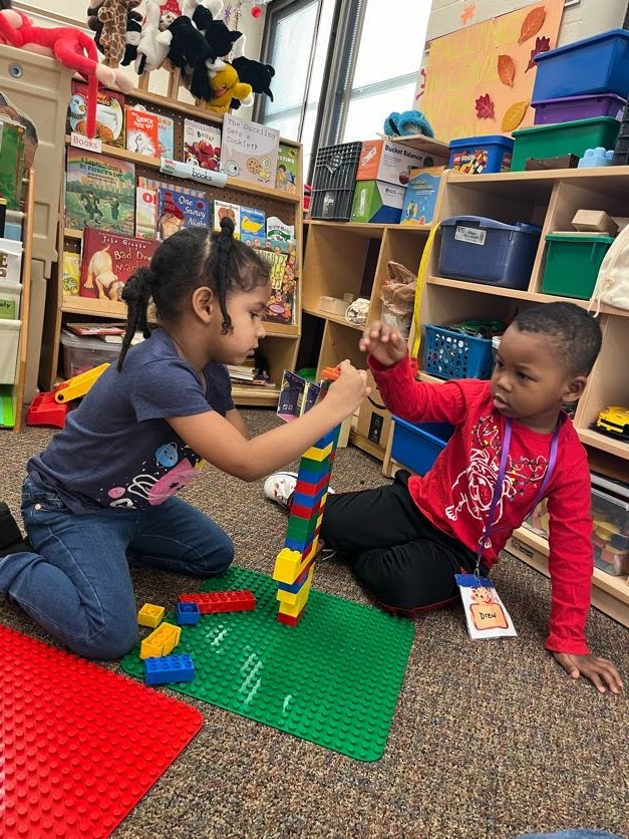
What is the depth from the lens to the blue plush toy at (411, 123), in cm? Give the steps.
Edges: (383, 128), (433, 130)
Physical size across the line of sight ≈ 19.8 cm
Apparent size = √((433 − 383)² + (130 − 128)²) = 50 px
Focal length ≈ 620 px
Depth = focal length × physical size ÷ apparent size = 620 × 19.8 ÷ 50 = 245.5 cm
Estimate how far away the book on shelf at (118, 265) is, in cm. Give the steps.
Edges: (83, 232), (156, 246)
Physical size across the line of sight ≈ 28.2 cm
Apparent size = √((156 − 83)² + (246 − 232)²) = 74 px
Depth = focal length × physical size ÷ apparent size = 620 × 28.2 ÷ 74 = 236.3 cm
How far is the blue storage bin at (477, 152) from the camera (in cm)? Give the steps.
Edges: (449, 155), (512, 154)
Physical size across the line of sight ≈ 20.7 cm
Apparent size = √((512 − 449)² + (155 − 154)²) = 63 px
Depth = focal length × physical size ÷ apparent size = 620 × 20.7 ÷ 63 = 203.7 cm
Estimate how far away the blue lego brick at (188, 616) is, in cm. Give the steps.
Edges: (175, 614), (200, 614)
Physical size across the line of sight ≈ 4.6 cm
Apparent size = 200 − 175 = 25 px
Depth = focal length × physical size ÷ apparent size = 620 × 4.6 ÷ 25 = 114.1 cm
